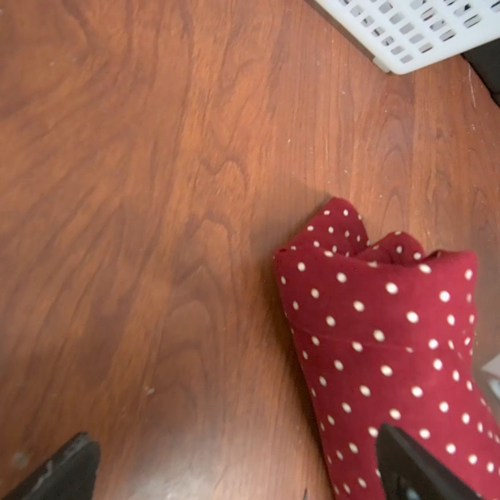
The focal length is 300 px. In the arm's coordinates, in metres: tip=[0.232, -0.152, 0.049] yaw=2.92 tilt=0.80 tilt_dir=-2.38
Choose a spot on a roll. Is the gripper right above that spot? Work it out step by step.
Roll: at (382, 343)
Where the gripper would land: (198, 406)
Gap right in the image ≈ 0.058 m
Gap up in the image ≈ 0.025 m
Image right, in the arm's axes = (cos(yaw), sin(yaw)) = (cos(2.92), sin(2.92)) = (-0.976, 0.220)
Image up, in the arm's axes = (-sin(yaw), cos(yaw)) = (-0.220, -0.976)
Move = gap right · image right + gap up · image up = 0.058 · (-0.976, 0.220) + 0.025 · (-0.220, -0.976) = (-0.062, -0.012) m
Target = tip + move = (0.232, -0.152) + (-0.062, -0.012) = (0.170, -0.164) m
Length of the move = √((-0.062)² + (-0.012)²) = 0.063 m
Lined up (within 0.02 m)? 0.063 ≥ 0.02, so no
